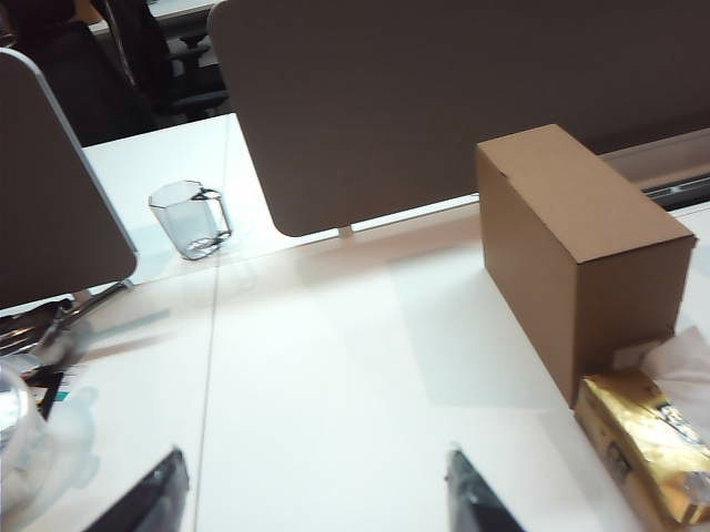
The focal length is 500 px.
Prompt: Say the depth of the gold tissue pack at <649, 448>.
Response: 36.6 cm

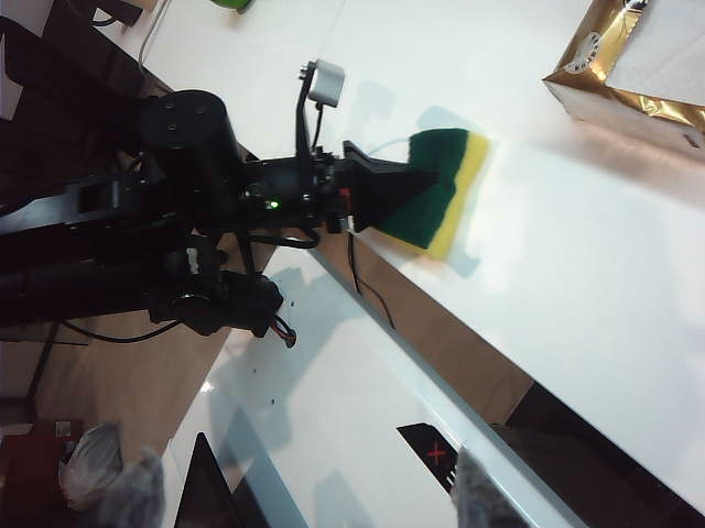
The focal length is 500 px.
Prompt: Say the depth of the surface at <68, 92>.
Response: 146.8 cm

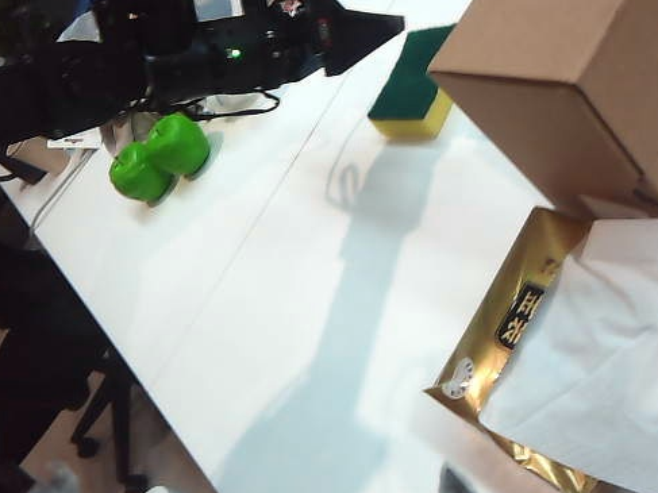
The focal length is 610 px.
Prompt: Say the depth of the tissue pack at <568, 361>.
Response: 31.0 cm

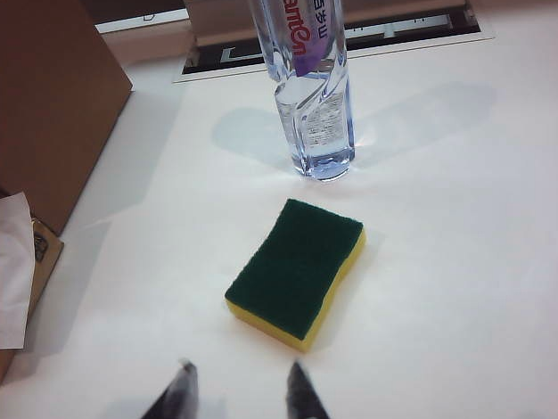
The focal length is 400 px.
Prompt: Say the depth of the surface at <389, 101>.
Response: 43.1 cm

